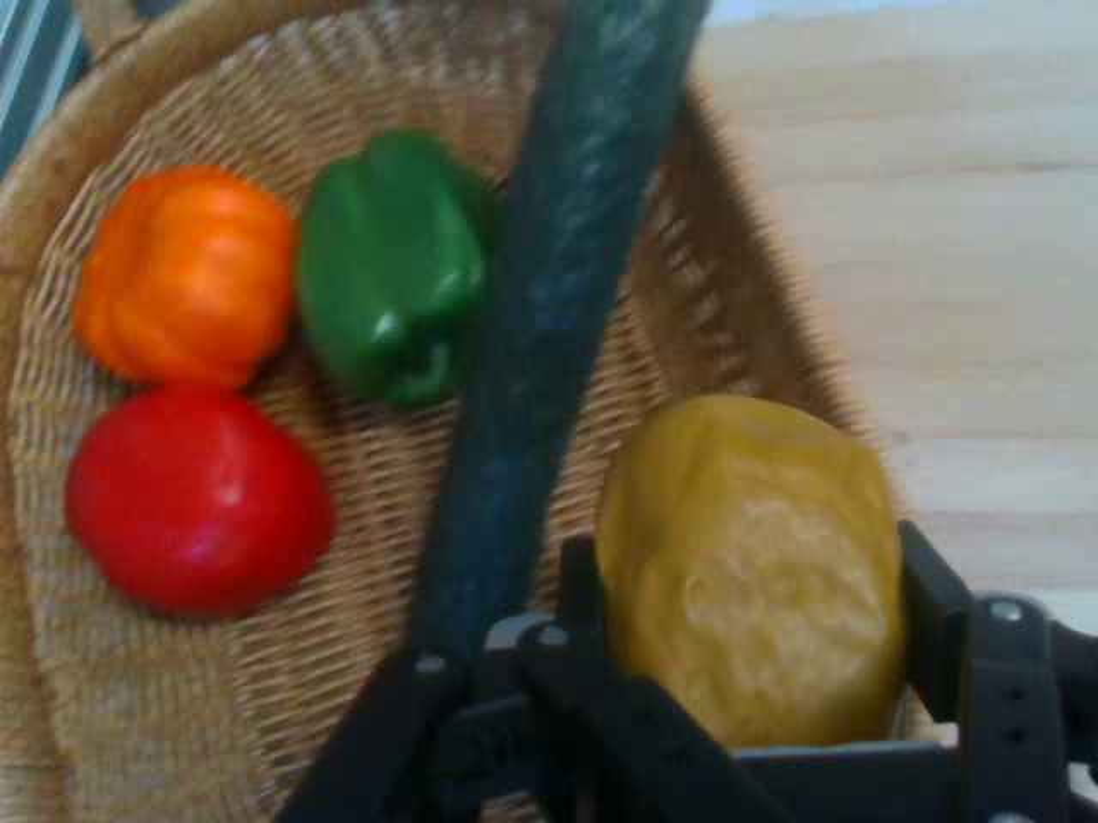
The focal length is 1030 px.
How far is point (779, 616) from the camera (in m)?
0.148
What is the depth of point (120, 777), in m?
0.323
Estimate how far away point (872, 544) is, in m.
0.158
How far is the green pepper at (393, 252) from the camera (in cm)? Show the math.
Physical size: about 8.7 cm
Endpoints: (367, 397), (415, 132)
Size in the image = sqrt((415 - 367)^2 + (397 - 132)^2) = 269 px
Distance from the camera = focal length * physical size / size in the image = 1030 * 8.7 / 269 = 33.3 cm
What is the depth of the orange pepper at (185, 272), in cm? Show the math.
Physical size: about 7.3 cm
Endpoints: (180, 381), (191, 165)
Size in the image = sqrt((191 - 180)^2 + (381 - 165)^2) = 216 px
Distance from the camera = focal length * physical size / size in the image = 1030 * 7.3 / 216 = 34.8 cm
